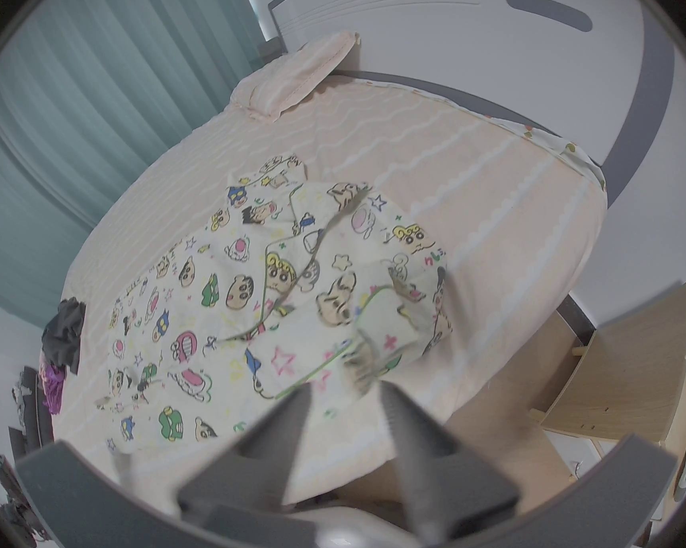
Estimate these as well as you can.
Of the point at (366,224) and the point at (368,450), the more distant from the viewpoint is the point at (366,224).
Along the camera's viewing axis, the point at (460,407) is 16.3 cm out.
Along the camera's viewing axis, the point at (457,314) is 18.5 cm out.
The point at (230,319) lies at roughly 22.1 cm from the camera.
The distance from the camera to the point at (342,258) is 23.3 cm.
The point at (197,382) lies at roughly 19.7 cm from the camera.
